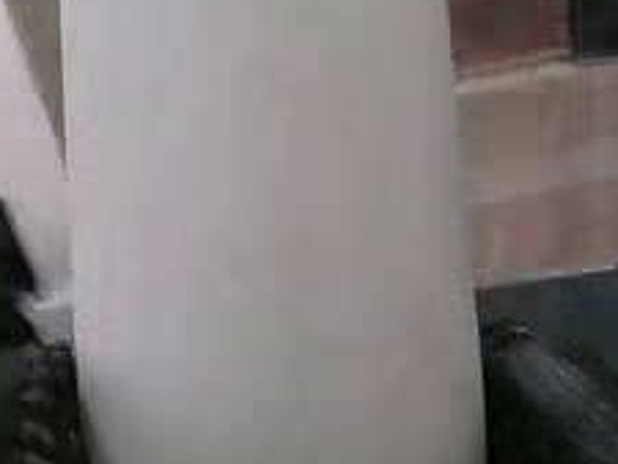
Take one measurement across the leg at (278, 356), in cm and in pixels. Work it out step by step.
Real size ≈ 2.9 cm
Edges: (79, 366), (477, 348)
Apparent size = √((477 − 79)² + (366 − 348)²) = 398 px
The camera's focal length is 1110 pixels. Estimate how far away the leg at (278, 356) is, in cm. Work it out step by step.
Distance from the camera = focal length × real size / apparent size = 1110 × 2.9 / 398 = 8.1 cm
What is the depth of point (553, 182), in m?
1.055
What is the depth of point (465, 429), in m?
0.079
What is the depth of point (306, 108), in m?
0.075
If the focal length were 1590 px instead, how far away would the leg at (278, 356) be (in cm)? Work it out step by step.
Distance from the camera = focal length × real size / apparent size = 1590 × 2.9 / 398 = 11.6 cm
